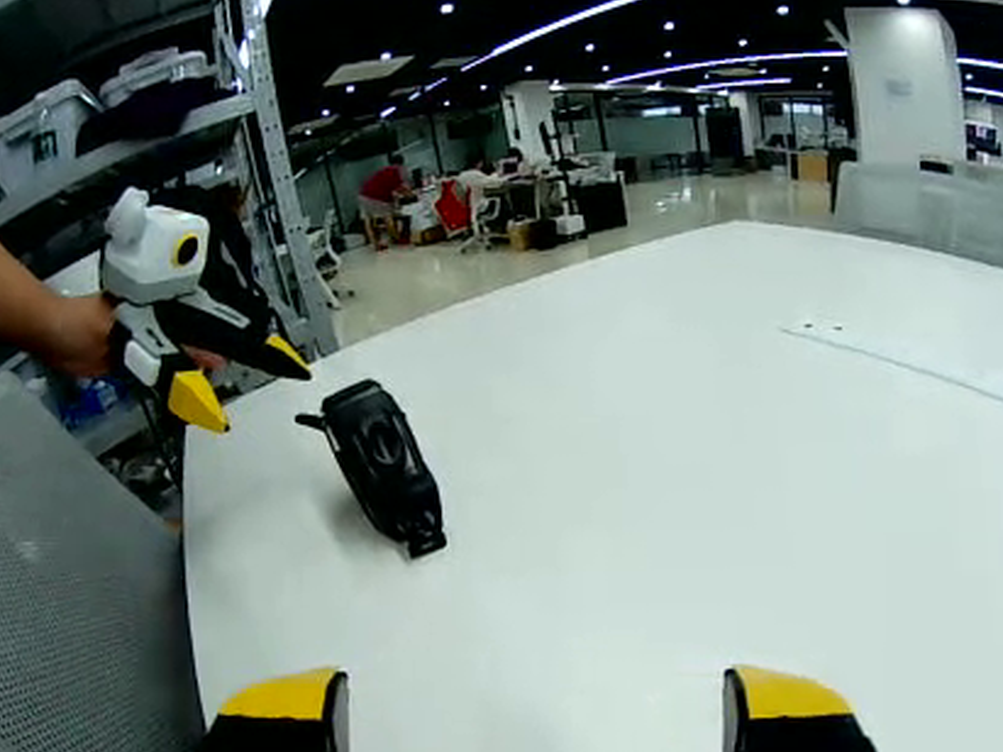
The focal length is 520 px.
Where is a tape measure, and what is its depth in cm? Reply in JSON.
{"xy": [379, 460], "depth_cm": 28.5}
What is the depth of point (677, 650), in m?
0.209
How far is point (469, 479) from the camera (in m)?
0.354
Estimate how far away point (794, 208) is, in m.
4.376
